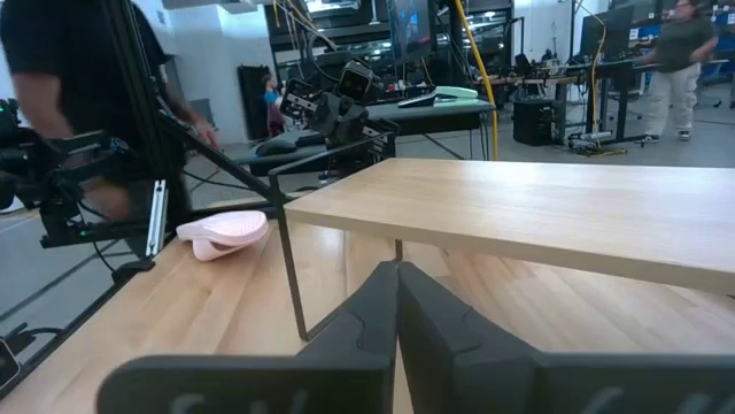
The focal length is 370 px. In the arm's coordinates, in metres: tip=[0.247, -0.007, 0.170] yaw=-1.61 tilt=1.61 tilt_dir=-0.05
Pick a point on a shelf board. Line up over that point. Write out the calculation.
Shelf board: pixel (551, 213)
Going straight down, the gripper lands: below the picture
Gap right in the picture ≈ 0.113 m
Gap up in the picture ≈ 0.145 m
Picture right, in the arm's axes = (cos(yaw), sin(yaw)) = (cos(-1.61), sin(-1.61)) = (-0.039, -0.999)
Picture up, in the arm's axes = (-sin(yaw), cos(yaw)) = (0.999, -0.039)
Move = gap right × picture right + gap up × picture up = 0.113 × (-0.039, -0.999) + 0.145 × (0.999, -0.039) = (0.140, -0.119) m
New position = tip + move = (0.247, -0.007) + (0.140, -0.119) = (0.387, -0.126) m
Distance to move = √(0.140² + (-0.119)²) = 0.184 m
Lined up before the move (within 0.02 m)? 0.184 ≥ 0.02, so no
